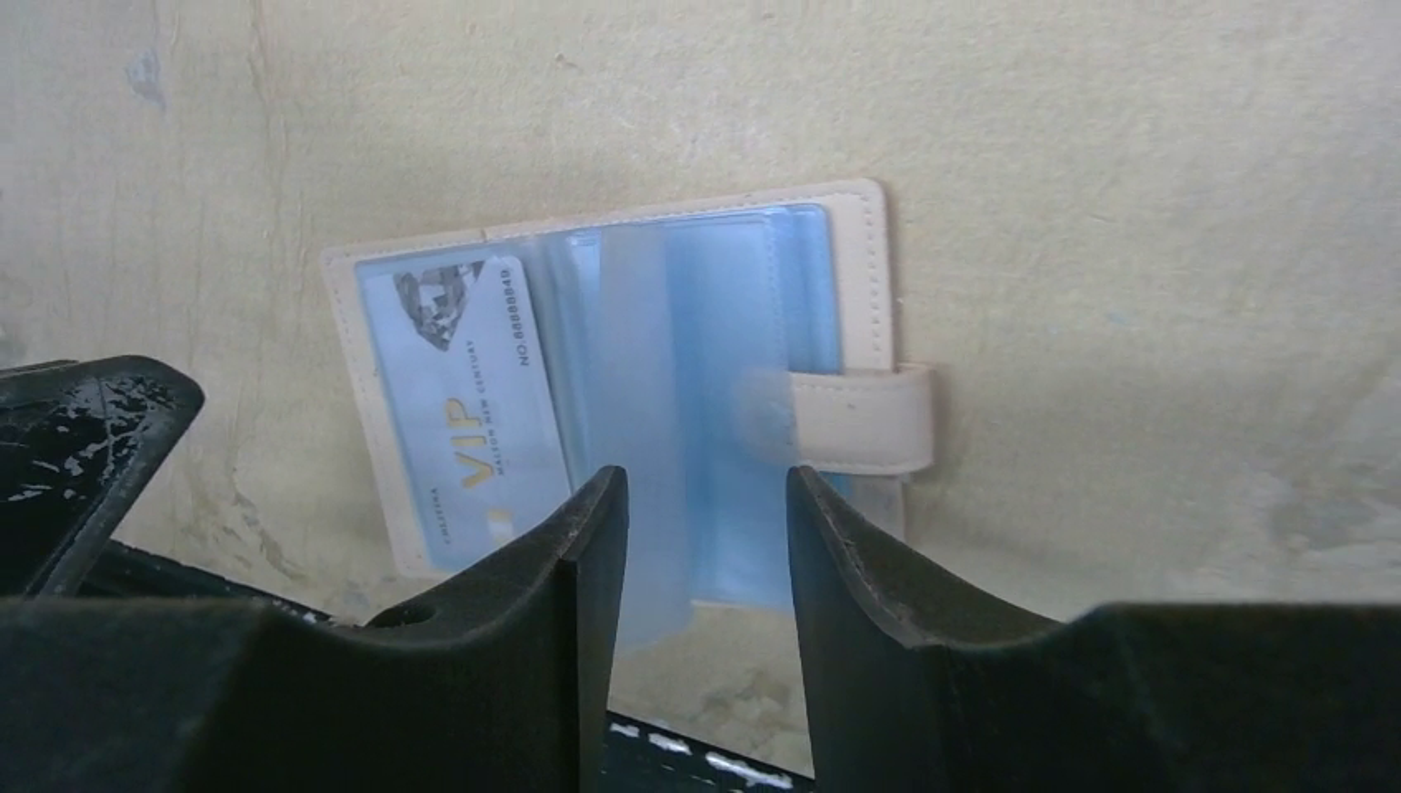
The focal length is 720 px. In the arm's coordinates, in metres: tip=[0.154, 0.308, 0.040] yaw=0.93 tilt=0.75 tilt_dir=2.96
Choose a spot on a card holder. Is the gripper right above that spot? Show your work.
Card holder: pixel (707, 306)
Where the gripper would land: (750, 445)
Gap right in the picture ≈ -0.010 m
Gap up in the picture ≈ 0.034 m
Picture right, in the arm's axes = (cos(yaw), sin(yaw)) = (cos(0.93), sin(0.93)) = (0.598, 0.802)
Picture up, in the arm's axes = (-sin(yaw), cos(yaw)) = (-0.802, 0.598)
Move = gap right * picture right + gap up * picture up = -0.010 * (0.598, 0.802) + 0.034 * (-0.802, 0.598) = (-0.033, 0.012) m
New position = tip + move = (0.154, 0.308) + (-0.033, 0.012) = (0.121, 0.320) m
Distance to move = sqrt((-0.033)^2 + 0.012^2) = 0.035 m
Lined up (within 0.02 m)? 0.035 >= 0.02, so no
